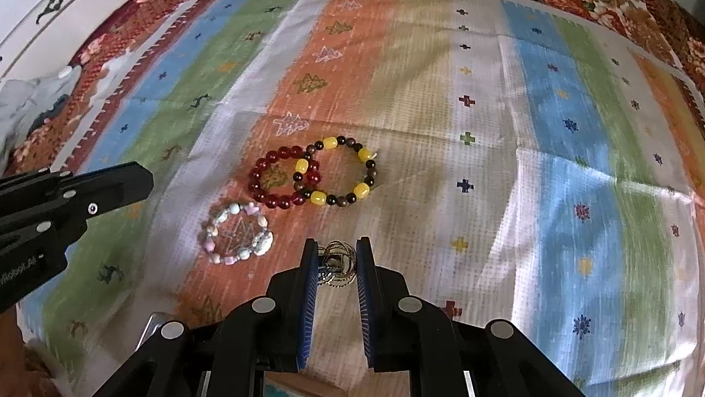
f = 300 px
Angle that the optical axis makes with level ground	64 deg
